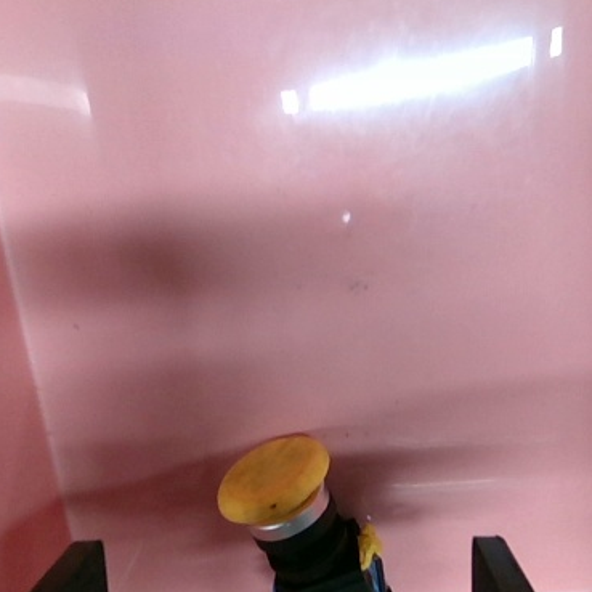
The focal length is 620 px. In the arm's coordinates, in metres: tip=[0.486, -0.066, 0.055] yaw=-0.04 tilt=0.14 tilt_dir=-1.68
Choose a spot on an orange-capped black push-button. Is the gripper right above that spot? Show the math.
Orange-capped black push-button: at (296, 557)
Where the gripper would land: (296, 494)
Offset right in the image: about 0.000 m
Offset up in the image: about -0.023 m
Image right, in the arm's axes = (cos(yaw), sin(yaw)) = (cos(-0.04), sin(-0.04)) = (0.999, -0.040)
Image up, in the arm's axes = (-sin(yaw), cos(yaw)) = (0.040, 0.999)
Move = offset right * image right + offset up * image up = 0.000 * (0.999, -0.040) + (-0.023) * (0.040, 0.999) = (-0.001, -0.023) m
New position = tip + move = (0.486, -0.066) + (-0.001, -0.023) = (0.485, -0.089) m
Distance to move = sqrt((-0.001)^2 + (-0.023)^2) = 0.023 m
Lined up (within 0.02 m)? 0.023 >= 0.02, so no
